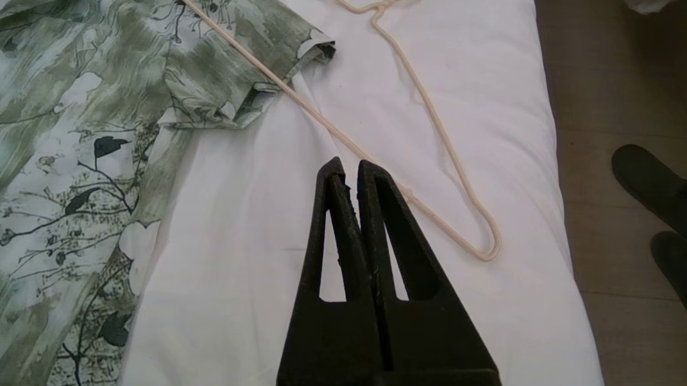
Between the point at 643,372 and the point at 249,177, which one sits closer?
the point at 249,177

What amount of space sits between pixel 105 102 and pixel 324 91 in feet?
0.54

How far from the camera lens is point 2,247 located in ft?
0.81

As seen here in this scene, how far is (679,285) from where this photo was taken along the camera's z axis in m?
0.86

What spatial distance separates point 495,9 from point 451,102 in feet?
0.37

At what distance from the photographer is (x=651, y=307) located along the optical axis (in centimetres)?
85.5

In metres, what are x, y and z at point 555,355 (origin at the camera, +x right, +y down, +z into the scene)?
(0.127, 0.098, 0.253)

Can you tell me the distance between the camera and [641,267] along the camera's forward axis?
2.916 ft

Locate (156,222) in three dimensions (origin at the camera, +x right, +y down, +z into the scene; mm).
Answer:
(-120, 19, 255)

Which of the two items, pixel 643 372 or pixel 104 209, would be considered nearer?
pixel 104 209

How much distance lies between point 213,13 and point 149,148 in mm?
127

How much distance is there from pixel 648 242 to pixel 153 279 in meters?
1.02

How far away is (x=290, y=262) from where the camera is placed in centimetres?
26.0

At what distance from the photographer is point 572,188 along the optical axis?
3.163 feet

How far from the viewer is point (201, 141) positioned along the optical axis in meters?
0.29

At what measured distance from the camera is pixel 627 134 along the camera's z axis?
3.362 feet

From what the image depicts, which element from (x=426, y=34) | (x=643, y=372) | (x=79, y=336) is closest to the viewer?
(x=79, y=336)

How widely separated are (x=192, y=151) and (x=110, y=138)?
6.0 cm

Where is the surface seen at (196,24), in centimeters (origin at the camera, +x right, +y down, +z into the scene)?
(-11.9, -13.6, 32.1)

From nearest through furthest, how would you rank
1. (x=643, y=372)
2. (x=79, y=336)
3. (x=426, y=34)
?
1. (x=79, y=336)
2. (x=426, y=34)
3. (x=643, y=372)

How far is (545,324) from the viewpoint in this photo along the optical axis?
257 millimetres

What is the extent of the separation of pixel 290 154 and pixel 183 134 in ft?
0.25
